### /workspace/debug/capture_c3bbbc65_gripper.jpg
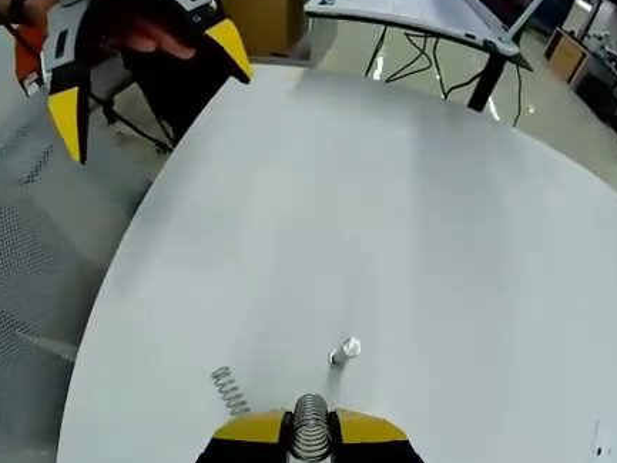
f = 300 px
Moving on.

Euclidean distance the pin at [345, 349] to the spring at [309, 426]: 74mm
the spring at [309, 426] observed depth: 93mm
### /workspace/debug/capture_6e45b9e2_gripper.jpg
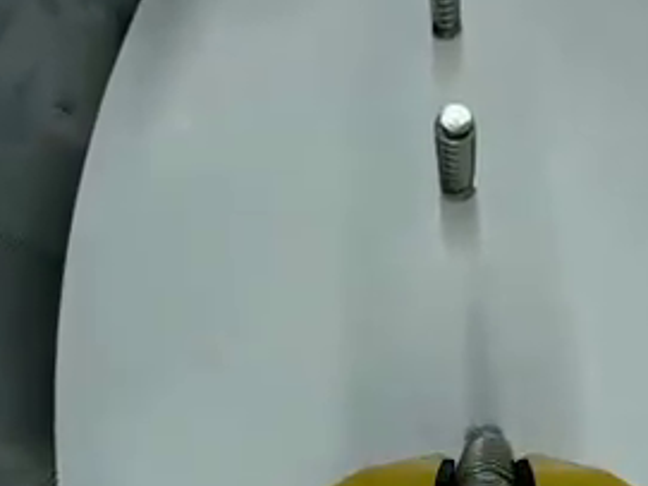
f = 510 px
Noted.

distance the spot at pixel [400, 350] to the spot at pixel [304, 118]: 128mm
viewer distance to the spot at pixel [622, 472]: 166mm
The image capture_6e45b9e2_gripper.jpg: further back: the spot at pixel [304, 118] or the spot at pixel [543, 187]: The spot at pixel [304, 118]
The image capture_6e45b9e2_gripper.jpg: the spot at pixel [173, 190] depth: 268mm
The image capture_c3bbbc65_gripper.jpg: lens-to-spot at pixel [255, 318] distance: 229mm
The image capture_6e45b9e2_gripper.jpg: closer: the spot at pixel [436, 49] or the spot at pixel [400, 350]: The spot at pixel [400, 350]
